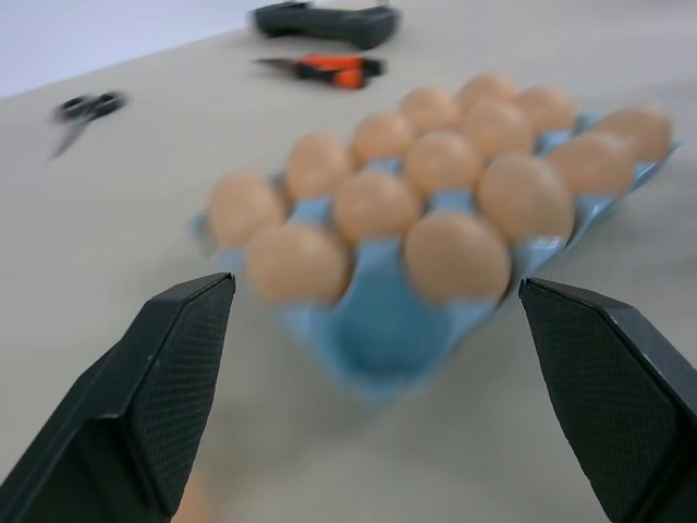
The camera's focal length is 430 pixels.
Give the depth of the point at (461,272) relative to the camera. (Unit: m) Answer in a sentence.
Answer:
The distance from the camera to the point at (461,272) is 0.152 m.
Give the depth of the point at (164,328) relative to the camera. (Unit: m) Answer in a sentence.
Answer:
The distance from the camera to the point at (164,328) is 0.068 m.
Give the depth of the point at (36,446) relative to the camera. (Unit: m) Answer in a sentence.
Answer:
The distance from the camera to the point at (36,446) is 0.055 m.
Give the depth of the point at (196,339) relative to the camera. (Unit: m) Answer in a sentence.
Answer:
The distance from the camera to the point at (196,339) is 0.077 m.
Give the depth of the point at (347,231) relative to the camera. (Unit: m) Answer in a sentence.
Answer:
The distance from the camera to the point at (347,231) is 0.183 m.
Give the depth of the point at (478,314) relative to the camera. (Unit: m) Answer in a sentence.
Answer:
The distance from the camera to the point at (478,314) is 0.150 m.
What's the z-distance of the point at (333,162) from the camera in m? Answer in a sentence.
Answer:
The z-distance from the camera to the point at (333,162) is 0.212 m.
